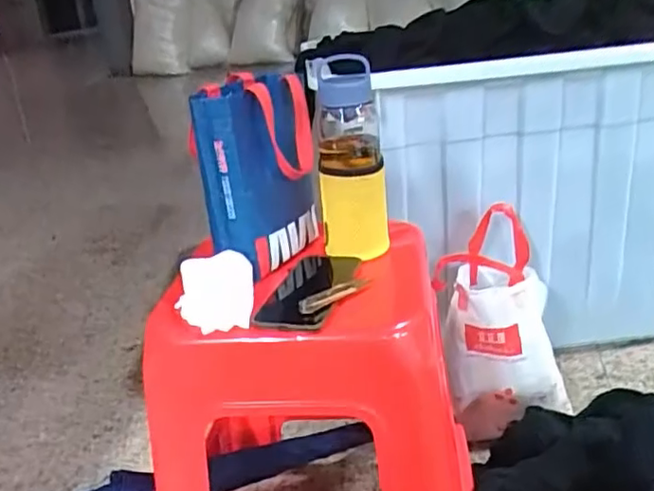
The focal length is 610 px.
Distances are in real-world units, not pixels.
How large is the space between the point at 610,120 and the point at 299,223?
0.622 metres

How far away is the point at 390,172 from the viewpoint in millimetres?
1127

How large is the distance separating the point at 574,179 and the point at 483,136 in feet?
0.645

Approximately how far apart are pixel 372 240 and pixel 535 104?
484 mm

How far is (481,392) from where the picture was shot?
3.392 ft

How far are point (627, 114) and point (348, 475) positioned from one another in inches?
30.73

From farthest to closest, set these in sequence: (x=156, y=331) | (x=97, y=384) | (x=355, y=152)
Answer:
(x=97, y=384), (x=355, y=152), (x=156, y=331)

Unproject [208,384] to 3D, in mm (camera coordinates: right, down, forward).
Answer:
(-120, 140, 617)

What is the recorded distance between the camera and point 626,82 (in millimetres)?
1020

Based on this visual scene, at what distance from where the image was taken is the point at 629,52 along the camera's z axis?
1012 mm

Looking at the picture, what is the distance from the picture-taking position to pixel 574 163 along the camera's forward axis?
1.088m

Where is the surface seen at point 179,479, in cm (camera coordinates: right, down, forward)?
(-16.3, 25.9, 68.0)

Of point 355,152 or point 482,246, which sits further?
point 482,246

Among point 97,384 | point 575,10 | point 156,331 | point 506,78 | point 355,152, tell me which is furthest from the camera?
point 97,384

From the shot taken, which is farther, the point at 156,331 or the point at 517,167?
the point at 517,167

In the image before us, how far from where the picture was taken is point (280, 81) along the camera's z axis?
68.1 centimetres

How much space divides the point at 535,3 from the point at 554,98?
9.01 inches

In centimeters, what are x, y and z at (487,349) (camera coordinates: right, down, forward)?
(26.3, 17.0, 100.3)

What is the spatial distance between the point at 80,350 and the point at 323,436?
76.9cm

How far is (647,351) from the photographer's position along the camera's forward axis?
4.068 feet

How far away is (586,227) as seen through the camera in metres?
1.145

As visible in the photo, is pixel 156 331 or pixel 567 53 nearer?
pixel 156 331

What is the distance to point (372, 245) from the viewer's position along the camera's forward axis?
2.355 feet
